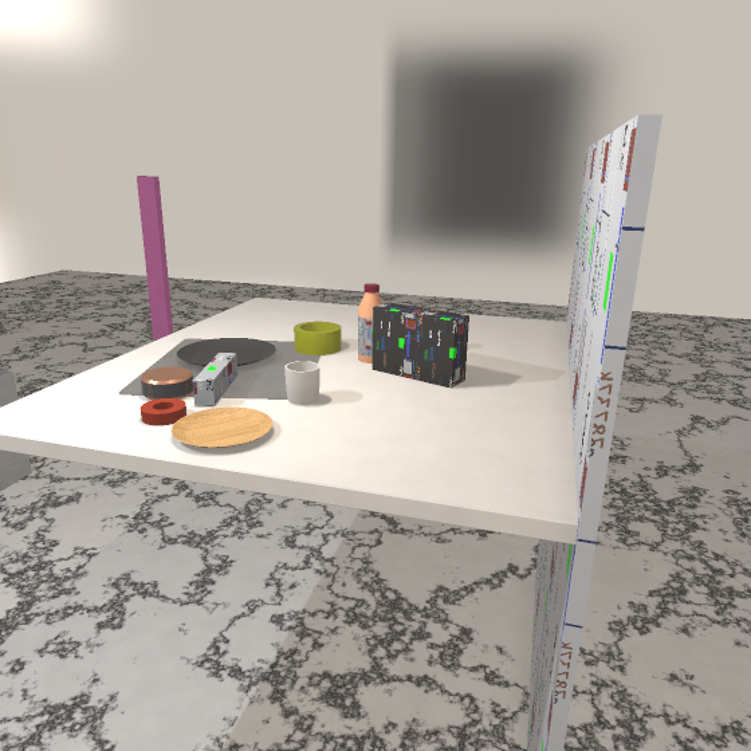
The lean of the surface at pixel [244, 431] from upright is 90 degrees.
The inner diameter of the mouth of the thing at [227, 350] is 7.6 inches.
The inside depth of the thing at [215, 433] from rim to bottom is 0.3 inches.
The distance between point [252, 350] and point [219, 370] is 10.2 inches.
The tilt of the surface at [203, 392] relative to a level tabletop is 90 degrees.
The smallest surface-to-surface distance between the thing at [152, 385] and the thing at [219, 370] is 0.8 inches.
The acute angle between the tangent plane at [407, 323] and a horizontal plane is 90 degrees.
